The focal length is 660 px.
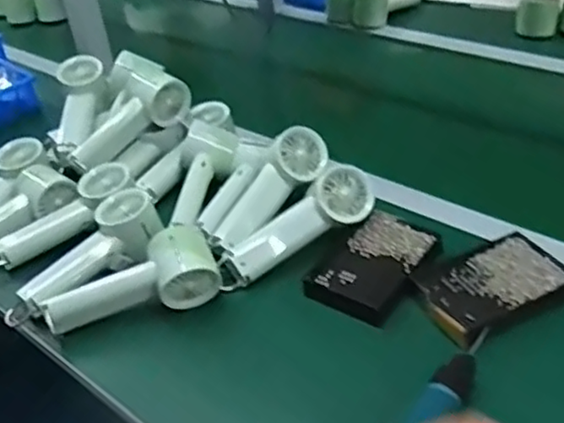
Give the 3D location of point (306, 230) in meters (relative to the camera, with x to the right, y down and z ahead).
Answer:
(0.026, 0.021, 0.721)

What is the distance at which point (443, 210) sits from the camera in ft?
2.397

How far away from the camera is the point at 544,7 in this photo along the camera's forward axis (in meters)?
1.185

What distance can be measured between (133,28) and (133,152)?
4.690ft

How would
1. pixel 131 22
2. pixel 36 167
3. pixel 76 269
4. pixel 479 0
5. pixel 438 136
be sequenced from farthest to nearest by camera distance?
pixel 131 22 > pixel 479 0 > pixel 438 136 > pixel 36 167 > pixel 76 269

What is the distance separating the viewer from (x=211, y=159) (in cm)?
81.7

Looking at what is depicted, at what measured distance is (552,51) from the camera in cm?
120.1

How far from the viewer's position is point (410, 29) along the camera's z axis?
1.380m

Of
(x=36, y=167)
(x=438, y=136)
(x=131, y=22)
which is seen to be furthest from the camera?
(x=131, y=22)

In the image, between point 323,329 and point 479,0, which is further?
point 479,0

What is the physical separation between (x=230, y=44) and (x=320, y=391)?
1618 millimetres

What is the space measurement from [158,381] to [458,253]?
1.149 ft

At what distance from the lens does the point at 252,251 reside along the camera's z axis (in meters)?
0.708

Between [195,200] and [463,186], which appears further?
[463,186]

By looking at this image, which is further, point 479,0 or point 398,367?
point 479,0

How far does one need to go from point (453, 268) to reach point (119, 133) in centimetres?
46.1

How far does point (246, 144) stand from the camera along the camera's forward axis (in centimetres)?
82.4

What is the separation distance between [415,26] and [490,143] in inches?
12.34

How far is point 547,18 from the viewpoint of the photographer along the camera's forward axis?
118.6 centimetres

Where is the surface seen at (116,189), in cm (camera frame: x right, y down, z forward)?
(-19.3, -2.6, 77.5)

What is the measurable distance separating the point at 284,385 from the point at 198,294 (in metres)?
0.168

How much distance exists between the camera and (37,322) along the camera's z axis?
0.689 m

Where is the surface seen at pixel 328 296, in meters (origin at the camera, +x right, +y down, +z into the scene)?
(0.047, 0.088, 0.679)
